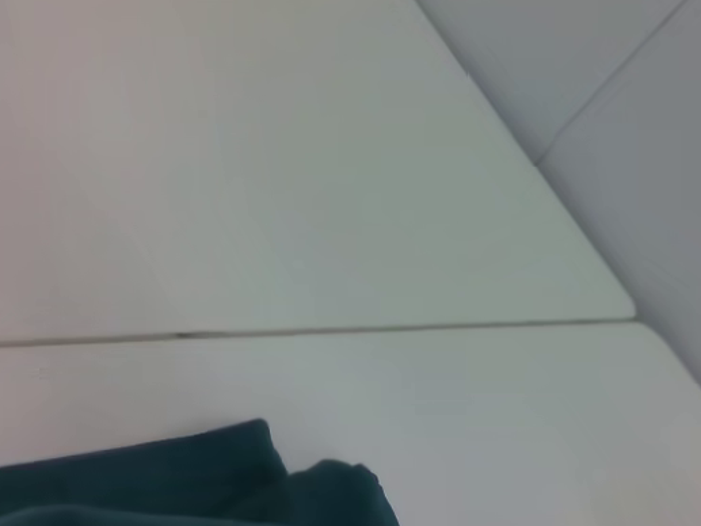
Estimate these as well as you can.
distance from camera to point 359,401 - 426 millimetres
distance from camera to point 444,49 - 854 millimetres
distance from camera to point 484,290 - 580 millimetres
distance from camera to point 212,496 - 332 millimetres
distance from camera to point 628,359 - 639 millimetres
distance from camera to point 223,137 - 516 millimetres
